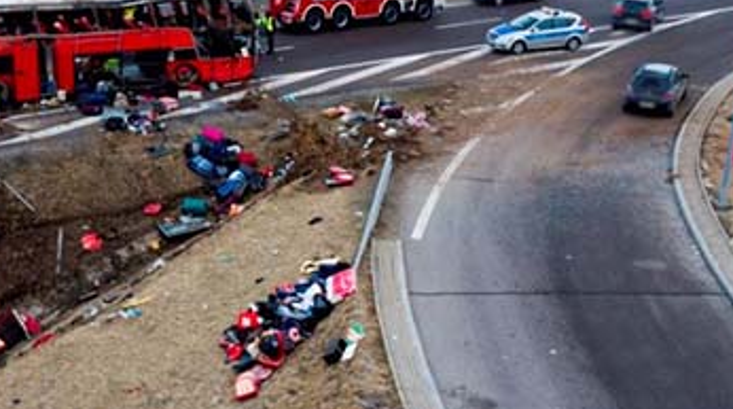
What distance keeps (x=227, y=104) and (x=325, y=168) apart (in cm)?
488

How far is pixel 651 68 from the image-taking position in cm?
2948

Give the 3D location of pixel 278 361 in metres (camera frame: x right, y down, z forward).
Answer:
(-1.42, 2.53, 16.53)

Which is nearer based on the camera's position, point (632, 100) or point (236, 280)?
point (236, 280)

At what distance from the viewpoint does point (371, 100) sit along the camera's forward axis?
2920 centimetres

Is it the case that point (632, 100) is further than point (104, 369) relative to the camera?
Yes

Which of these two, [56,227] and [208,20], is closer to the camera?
[56,227]

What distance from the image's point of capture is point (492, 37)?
3523 centimetres

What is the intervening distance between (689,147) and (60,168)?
15.6m

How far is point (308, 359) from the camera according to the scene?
16423 mm

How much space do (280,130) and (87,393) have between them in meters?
11.8

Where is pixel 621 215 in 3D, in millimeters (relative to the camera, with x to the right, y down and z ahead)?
(5379, 227, 22242)

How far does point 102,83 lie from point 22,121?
2.61 meters

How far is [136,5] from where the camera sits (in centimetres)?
2827

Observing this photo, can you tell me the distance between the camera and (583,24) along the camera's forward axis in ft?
119

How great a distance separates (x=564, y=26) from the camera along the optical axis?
35676 millimetres

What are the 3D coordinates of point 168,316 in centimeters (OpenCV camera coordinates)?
(-361, 205, 1849)

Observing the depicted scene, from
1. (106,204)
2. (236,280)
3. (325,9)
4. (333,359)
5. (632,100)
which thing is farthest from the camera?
(325,9)

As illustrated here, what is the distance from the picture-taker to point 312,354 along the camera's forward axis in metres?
16.5

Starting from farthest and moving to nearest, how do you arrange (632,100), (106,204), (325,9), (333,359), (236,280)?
(325,9) → (632,100) → (106,204) → (236,280) → (333,359)

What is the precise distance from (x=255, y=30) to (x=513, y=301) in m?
15.5

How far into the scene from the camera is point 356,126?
2710cm

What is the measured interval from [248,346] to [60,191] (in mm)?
8236
